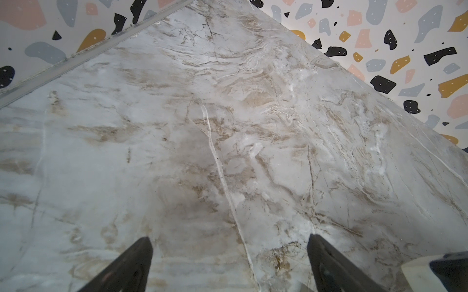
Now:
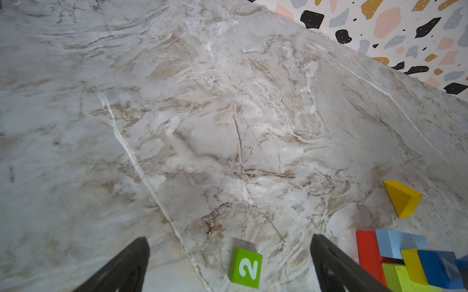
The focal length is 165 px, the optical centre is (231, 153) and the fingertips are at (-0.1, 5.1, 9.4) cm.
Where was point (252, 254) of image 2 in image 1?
out of view
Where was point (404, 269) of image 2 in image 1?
out of view
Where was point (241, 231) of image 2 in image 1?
[308, 278]
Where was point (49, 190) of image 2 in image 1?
[153, 179]
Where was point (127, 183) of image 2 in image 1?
[213, 192]
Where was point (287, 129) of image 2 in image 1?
[357, 183]
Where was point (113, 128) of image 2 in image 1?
[208, 138]
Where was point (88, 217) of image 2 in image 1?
[177, 214]
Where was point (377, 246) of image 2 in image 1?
out of view
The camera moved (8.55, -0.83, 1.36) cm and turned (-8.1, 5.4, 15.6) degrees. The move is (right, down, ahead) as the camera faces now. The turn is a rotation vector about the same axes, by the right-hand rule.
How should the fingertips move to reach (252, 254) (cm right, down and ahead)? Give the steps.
In image 1: out of view, so can't triangulate
Depth by eye ~ 17.9 cm
Right of the camera ~ 2.2 cm
Down from the camera ~ 10.3 cm
From the fingertips = (right, down, depth) - fingertips = (2.2, 10.3, 17.9) - (-0.1, 5.1, 9.4) = (2.3, 5.2, 8.5) cm
Is that point where the fingertips would close? no
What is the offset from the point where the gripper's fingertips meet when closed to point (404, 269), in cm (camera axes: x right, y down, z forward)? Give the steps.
In image 1: out of view, so can't triangulate
Depth by eye ~ 18.5 cm
Right of the camera ~ 19.5 cm
Down from the camera ~ 12.2 cm
From the fingertips = (right, down, depth) - fingertips = (19.5, 12.2, 18.5) - (-0.1, 5.1, 9.4) = (19.6, 7.1, 9.1) cm
Is that point where the fingertips would close? no
